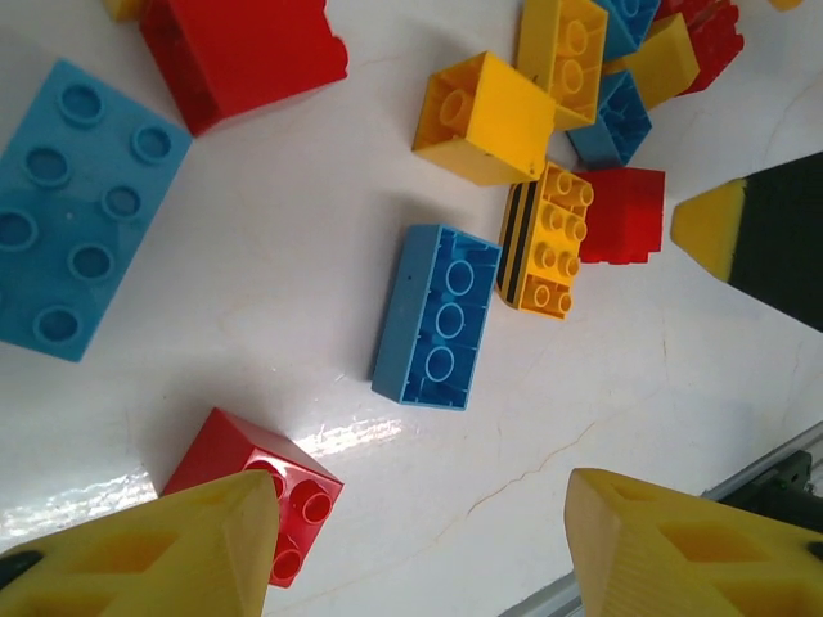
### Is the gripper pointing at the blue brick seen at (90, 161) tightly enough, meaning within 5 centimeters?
no

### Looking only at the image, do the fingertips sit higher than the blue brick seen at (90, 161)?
No.

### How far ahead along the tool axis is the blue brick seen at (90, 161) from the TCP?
50 millimeters along the approach axis.

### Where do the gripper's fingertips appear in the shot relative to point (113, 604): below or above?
The gripper's fingertips appear above point (113, 604) in the shot.

